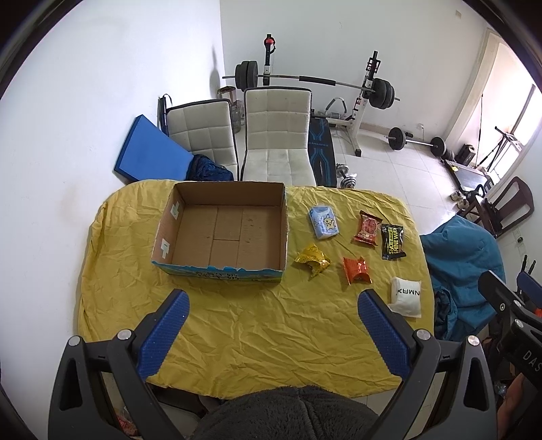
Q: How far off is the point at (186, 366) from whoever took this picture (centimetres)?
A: Approximately 42.3 centimetres.
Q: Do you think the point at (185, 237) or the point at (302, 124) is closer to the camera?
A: The point at (185, 237).
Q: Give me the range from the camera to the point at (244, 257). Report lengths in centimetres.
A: Approximately 57.8 centimetres.
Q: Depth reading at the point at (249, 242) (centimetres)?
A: Approximately 60.0 centimetres.
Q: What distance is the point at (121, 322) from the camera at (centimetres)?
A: Approximately 44.2 centimetres.
